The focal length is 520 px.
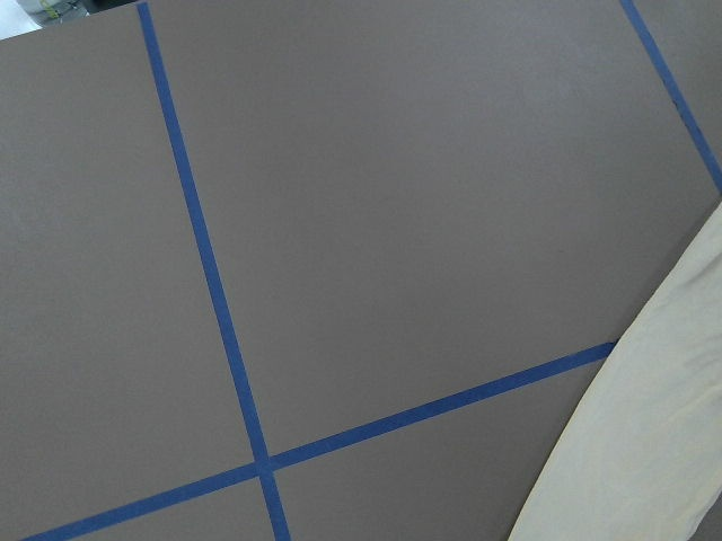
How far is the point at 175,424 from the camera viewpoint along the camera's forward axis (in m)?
0.372

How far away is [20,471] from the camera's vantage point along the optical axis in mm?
365

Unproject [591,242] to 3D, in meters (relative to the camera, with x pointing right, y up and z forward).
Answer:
(0.177, 0.024, 0.403)

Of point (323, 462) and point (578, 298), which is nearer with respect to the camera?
point (323, 462)

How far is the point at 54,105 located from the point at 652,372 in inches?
20.01

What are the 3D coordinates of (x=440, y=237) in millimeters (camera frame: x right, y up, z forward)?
(61, 28, 404)

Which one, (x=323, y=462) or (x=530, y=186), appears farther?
(x=530, y=186)

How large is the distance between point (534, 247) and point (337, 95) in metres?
0.200

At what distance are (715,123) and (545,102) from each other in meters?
0.140

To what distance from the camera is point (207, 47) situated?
441 millimetres

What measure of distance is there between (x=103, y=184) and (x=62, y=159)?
0.041 m

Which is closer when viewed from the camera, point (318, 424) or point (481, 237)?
point (318, 424)

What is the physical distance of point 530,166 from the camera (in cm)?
41.7

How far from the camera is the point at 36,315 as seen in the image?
389 millimetres

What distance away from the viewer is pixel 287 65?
0.437 m

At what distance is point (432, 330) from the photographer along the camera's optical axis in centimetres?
38.8

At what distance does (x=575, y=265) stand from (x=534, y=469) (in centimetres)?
15.3

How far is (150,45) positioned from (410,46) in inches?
8.60

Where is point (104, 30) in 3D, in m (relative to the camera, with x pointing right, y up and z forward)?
(-0.218, 0.206, 0.444)

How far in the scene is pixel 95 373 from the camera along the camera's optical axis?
1.246ft

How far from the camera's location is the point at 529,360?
383mm
